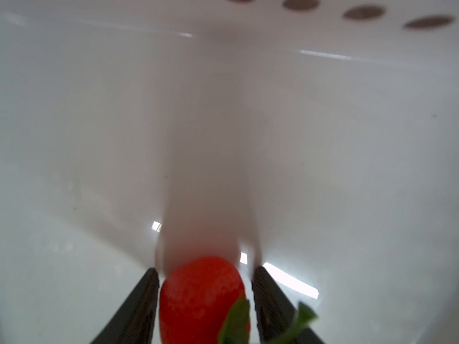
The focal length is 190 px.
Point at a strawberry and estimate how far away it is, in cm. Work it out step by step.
Location: (199, 297)
Edges: (160, 300), (237, 300)
Size in pixels = 237 - 160 = 77 px
True size ~ 3.2 cm
Distance = focal length * true size / size in pixels = 190 * 3.2 / 77 = 7.9 cm
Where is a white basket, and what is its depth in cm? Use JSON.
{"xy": [56, 149], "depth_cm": 8.3}
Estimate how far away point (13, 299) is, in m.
0.113
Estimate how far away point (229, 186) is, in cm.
8.1
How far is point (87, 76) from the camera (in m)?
0.074
